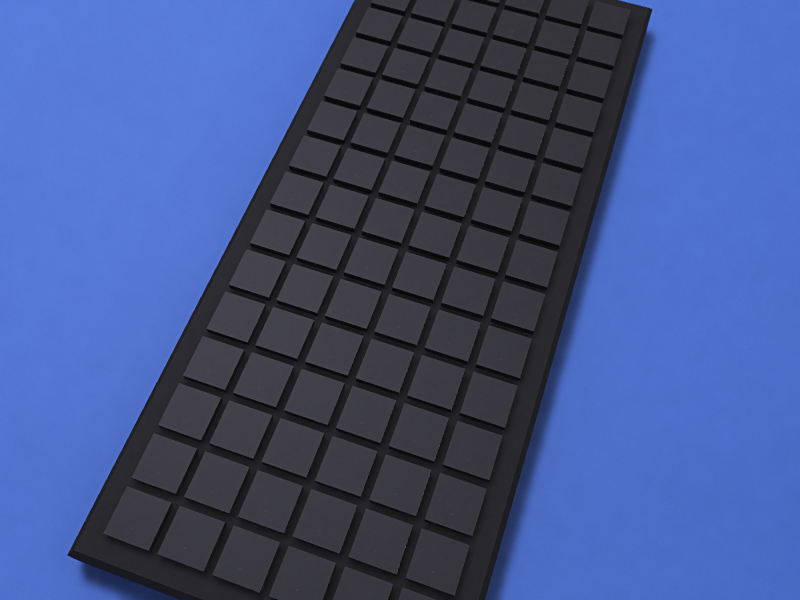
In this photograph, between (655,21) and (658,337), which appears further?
(655,21)

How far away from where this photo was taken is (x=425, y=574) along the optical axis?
25.3cm

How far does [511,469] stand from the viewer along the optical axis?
0.271 m

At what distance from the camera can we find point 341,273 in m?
0.305

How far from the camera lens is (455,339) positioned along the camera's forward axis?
0.950ft

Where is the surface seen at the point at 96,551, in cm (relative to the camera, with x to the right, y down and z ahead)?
(-9.7, 8.0, 25.8)

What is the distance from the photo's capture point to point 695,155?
34.8 centimetres

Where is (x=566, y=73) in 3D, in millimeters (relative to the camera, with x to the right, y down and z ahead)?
(72, -98, 350)

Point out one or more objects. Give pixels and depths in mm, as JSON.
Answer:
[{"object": "keyboard", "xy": [380, 315], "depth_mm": 297}]

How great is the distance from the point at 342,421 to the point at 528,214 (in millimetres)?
108

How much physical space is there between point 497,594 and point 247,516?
86mm

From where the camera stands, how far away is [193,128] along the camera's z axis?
1.157ft

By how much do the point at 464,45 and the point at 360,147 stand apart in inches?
2.75

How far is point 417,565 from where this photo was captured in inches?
10.01

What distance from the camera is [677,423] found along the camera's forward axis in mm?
294

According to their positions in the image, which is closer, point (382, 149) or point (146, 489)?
point (146, 489)

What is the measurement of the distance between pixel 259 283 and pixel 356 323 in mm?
40

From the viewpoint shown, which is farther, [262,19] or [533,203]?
[262,19]
